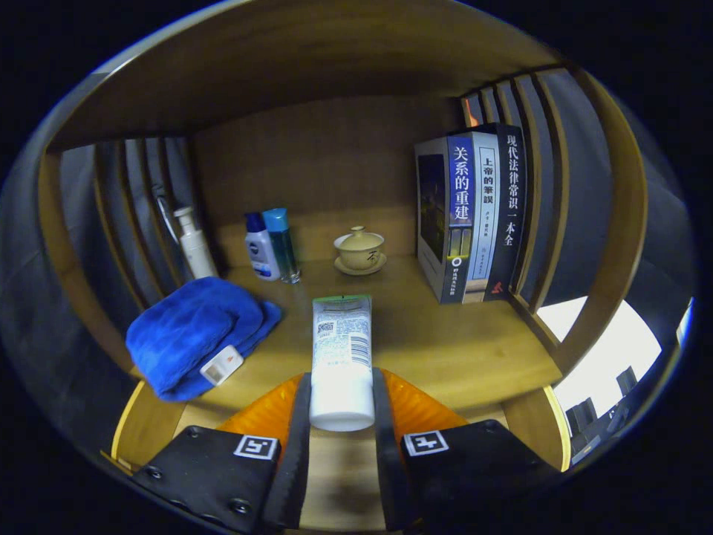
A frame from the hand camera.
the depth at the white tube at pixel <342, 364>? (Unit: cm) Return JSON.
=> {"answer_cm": 12}
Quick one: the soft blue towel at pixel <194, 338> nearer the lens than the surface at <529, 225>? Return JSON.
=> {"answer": true}
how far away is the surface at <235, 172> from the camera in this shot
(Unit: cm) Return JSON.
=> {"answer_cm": 41}
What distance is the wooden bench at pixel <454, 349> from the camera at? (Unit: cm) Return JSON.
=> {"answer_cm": 25}
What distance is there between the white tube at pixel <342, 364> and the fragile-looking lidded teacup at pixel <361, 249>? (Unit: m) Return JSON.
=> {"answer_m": 0.28}
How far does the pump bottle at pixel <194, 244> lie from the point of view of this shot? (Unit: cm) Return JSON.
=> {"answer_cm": 37}
